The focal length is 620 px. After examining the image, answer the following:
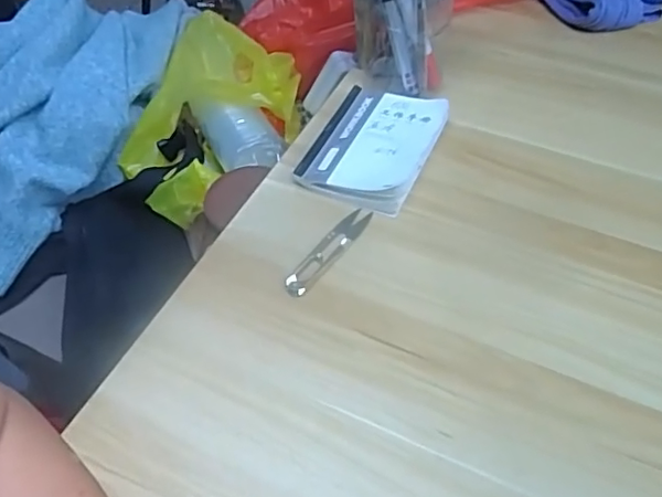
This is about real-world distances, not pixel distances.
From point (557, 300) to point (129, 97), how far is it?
0.505 metres

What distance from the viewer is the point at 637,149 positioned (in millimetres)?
564

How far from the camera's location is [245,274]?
1.602ft

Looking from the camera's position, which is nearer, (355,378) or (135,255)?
(355,378)

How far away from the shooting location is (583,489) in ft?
1.241

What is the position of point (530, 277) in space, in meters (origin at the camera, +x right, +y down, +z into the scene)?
(0.154, 0.023, 0.477)

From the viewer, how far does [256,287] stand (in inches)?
18.88

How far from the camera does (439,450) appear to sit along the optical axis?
0.397 m

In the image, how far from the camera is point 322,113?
60.2 centimetres

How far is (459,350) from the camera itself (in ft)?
1.448

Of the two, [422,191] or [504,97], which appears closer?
[422,191]

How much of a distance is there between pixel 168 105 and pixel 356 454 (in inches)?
18.50

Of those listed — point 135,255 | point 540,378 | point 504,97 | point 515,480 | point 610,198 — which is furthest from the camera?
point 135,255

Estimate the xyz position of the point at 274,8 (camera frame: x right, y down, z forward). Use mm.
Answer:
(-81, -341, 877)

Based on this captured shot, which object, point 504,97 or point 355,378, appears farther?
point 504,97

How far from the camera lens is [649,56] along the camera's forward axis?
2.139 feet

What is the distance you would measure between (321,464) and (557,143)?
0.368m

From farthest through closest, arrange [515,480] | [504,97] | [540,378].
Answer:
[504,97] → [540,378] → [515,480]

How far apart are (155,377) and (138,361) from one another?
1.9cm

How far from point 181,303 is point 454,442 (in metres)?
0.224

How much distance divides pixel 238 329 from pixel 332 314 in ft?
0.230

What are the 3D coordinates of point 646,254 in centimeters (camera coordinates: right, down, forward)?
(24.9, 0.5, 48.9)

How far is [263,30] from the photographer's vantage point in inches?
31.77
